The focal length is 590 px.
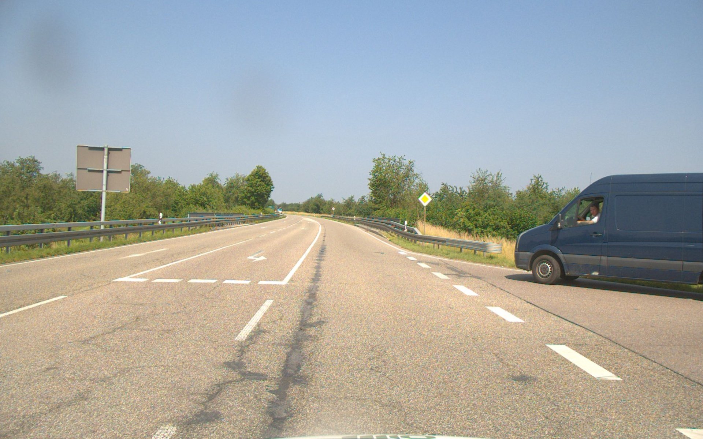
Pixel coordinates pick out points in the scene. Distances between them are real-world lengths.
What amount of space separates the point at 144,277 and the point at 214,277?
1.41 m

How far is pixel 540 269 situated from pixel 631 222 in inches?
91.8

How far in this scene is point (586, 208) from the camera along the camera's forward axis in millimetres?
15523

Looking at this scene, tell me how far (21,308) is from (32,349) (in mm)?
2694

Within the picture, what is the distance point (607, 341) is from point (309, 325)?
12.2ft

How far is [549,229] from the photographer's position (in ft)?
46.9

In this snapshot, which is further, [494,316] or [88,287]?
[88,287]

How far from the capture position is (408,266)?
15.7 meters

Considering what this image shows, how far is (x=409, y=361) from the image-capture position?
5.91 m

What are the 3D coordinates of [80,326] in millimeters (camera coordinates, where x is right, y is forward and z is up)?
(-3361, 7163, -1282)

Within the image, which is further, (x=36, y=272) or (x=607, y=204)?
(x=607, y=204)

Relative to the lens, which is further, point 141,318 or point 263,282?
point 263,282

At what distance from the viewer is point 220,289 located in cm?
1054

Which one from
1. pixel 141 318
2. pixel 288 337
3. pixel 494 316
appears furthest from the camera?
pixel 494 316

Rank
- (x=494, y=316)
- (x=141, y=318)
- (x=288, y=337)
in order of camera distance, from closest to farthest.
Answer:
(x=288, y=337) < (x=141, y=318) < (x=494, y=316)

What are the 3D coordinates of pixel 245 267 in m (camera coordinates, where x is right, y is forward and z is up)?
(-2.75, 14.52, -1.22)

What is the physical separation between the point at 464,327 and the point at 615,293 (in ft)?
18.3

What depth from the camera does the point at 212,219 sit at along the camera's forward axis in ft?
148

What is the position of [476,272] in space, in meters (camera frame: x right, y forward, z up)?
(3.04, 15.02, -1.36)

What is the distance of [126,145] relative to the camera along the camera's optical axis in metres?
27.8

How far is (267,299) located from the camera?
967 centimetres

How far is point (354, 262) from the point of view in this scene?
55.0 ft

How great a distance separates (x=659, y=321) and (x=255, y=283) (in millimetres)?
7084
